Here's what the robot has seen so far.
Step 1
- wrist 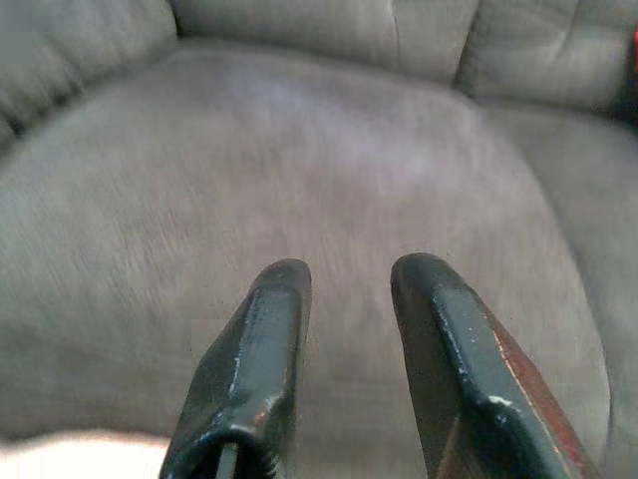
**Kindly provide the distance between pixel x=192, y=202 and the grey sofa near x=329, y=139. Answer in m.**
0.140 m.

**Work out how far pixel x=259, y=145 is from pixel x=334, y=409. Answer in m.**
0.213 m.

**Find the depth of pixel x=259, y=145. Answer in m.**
0.336 m.

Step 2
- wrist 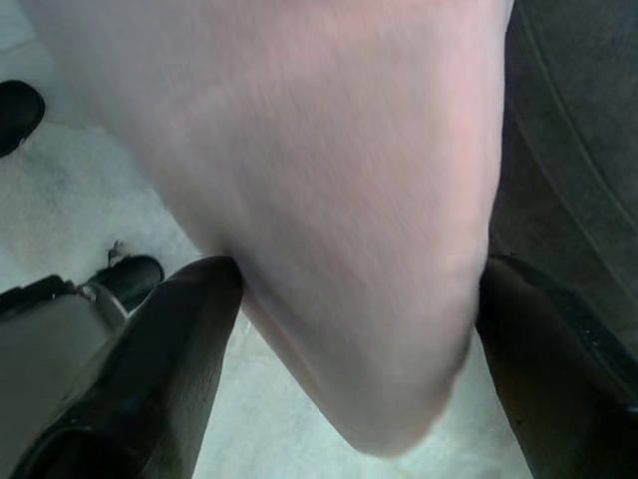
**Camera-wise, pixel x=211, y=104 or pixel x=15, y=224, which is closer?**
Pixel x=211, y=104.

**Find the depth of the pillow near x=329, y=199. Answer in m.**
0.068 m.

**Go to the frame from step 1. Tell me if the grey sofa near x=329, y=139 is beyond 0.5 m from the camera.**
No.

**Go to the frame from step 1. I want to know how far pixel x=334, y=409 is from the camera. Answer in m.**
0.270 m.

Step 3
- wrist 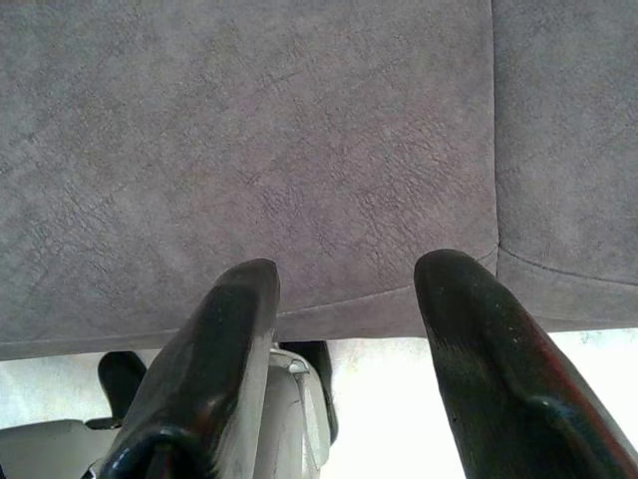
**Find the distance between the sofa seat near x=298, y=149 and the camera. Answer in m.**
0.207 m.

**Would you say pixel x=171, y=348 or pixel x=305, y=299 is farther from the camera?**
Pixel x=305, y=299.

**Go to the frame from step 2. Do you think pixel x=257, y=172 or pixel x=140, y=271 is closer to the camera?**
Pixel x=257, y=172.

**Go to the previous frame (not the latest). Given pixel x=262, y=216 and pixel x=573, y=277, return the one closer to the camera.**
Pixel x=262, y=216.

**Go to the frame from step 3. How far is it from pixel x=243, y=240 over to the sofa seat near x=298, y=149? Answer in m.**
0.057 m.

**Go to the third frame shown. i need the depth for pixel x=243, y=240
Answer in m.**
0.220 m.

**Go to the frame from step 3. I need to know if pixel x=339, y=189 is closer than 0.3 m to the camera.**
Yes.

